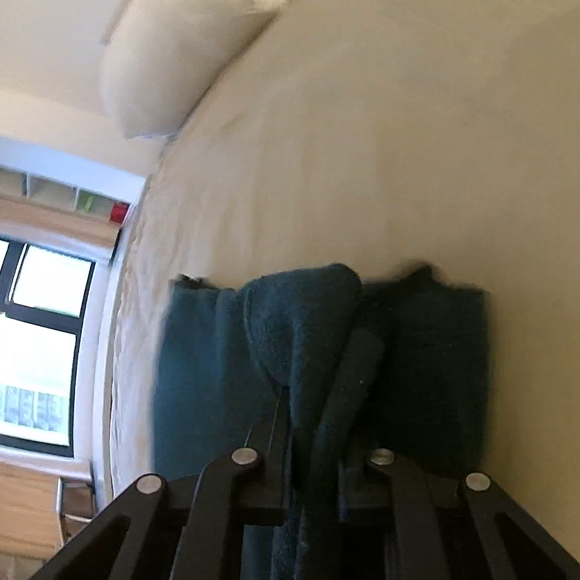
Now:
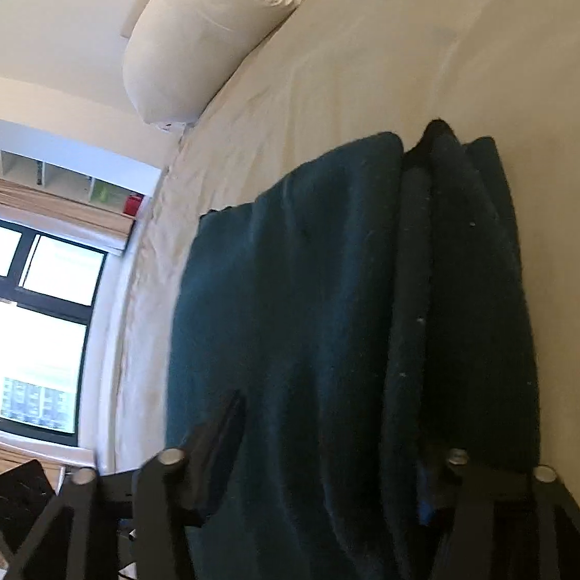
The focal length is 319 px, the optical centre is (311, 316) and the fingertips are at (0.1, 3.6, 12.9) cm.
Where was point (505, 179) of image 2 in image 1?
[485, 334]
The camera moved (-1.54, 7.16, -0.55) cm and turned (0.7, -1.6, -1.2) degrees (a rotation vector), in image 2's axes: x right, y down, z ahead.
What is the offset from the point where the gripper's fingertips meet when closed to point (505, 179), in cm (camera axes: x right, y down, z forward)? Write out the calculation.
Match in image 1: (485, 334)
Lens distortion: too large to triangulate
Depth ≈ 11.2 cm
Right of the camera ≈ 8.5 cm
Down from the camera ≈ -6.0 cm
Offset = (right, down, depth) - fingertips = (8.5, -6.0, 11.2) - (0.1, 3.6, 12.9) = (8.4, -9.6, -1.7) cm
If I closed now, would that point be between the fingertips? no
